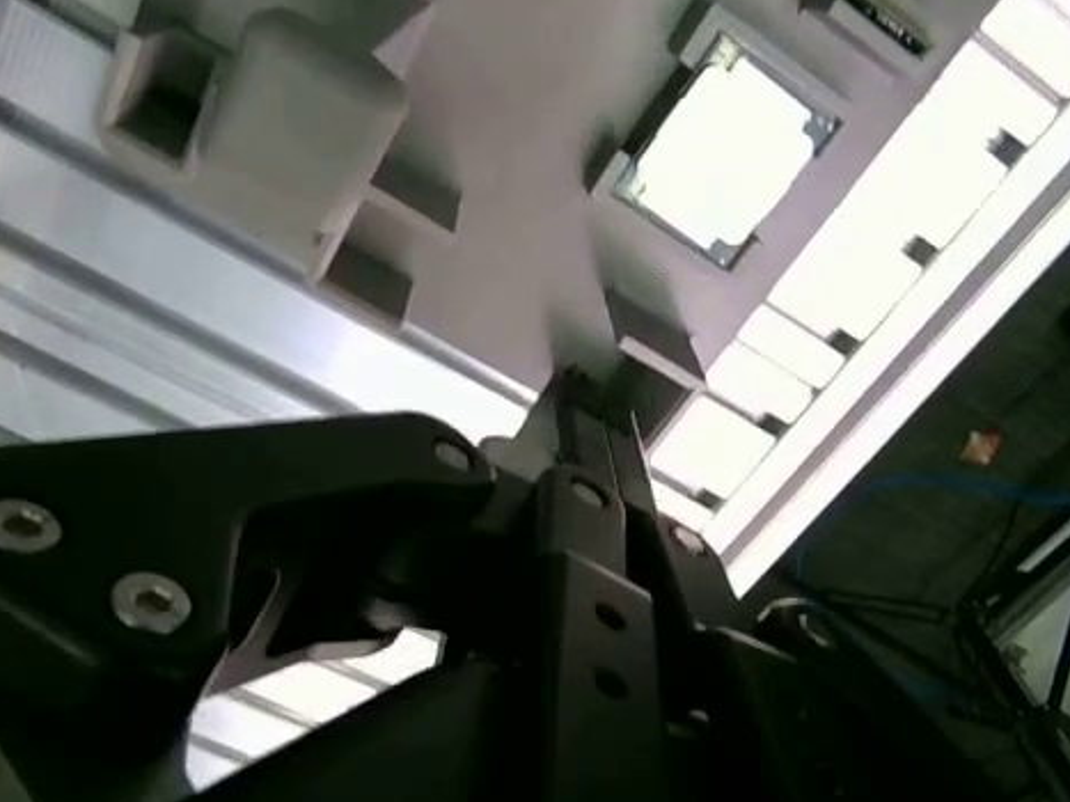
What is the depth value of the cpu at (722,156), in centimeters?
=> 27.5
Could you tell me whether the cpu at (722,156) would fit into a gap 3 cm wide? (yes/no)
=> No
